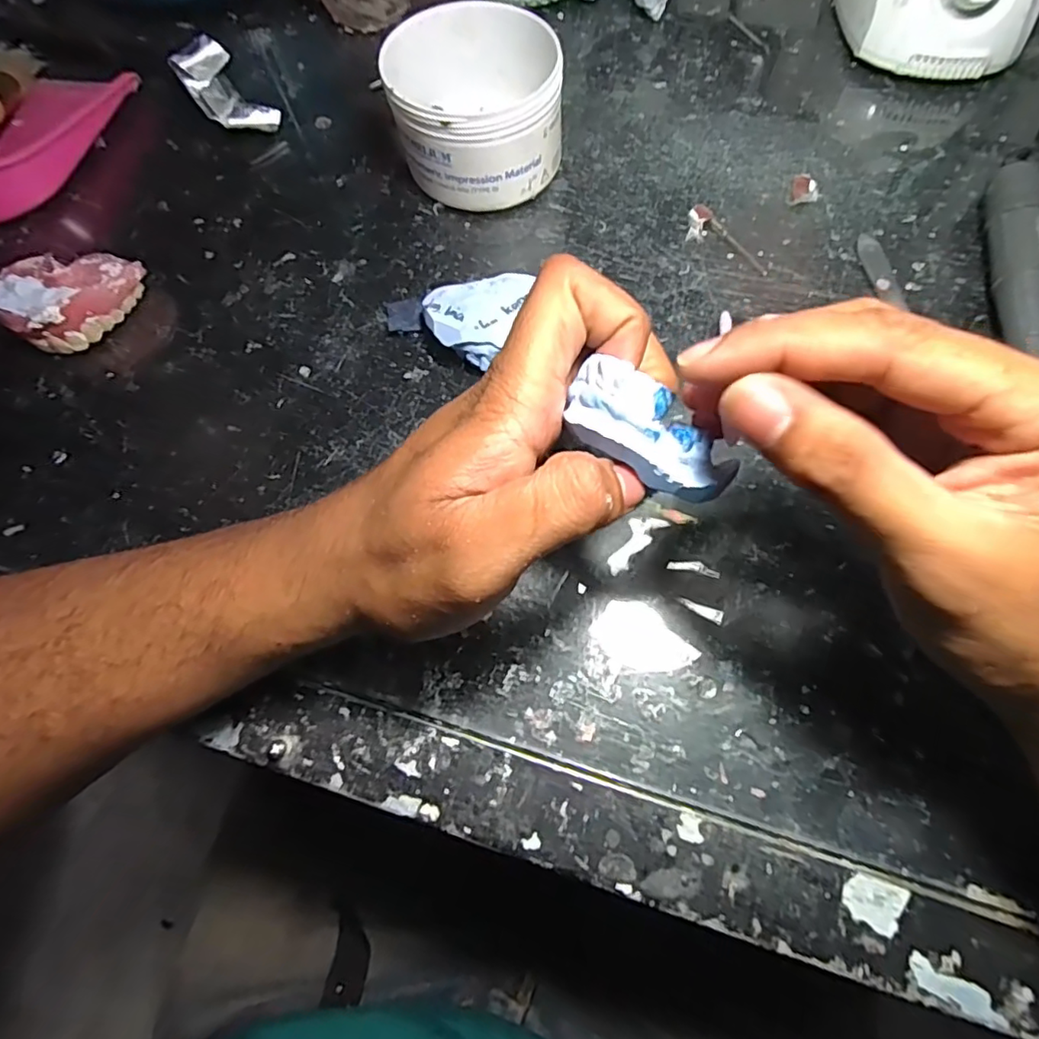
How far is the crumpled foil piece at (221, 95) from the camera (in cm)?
35.6
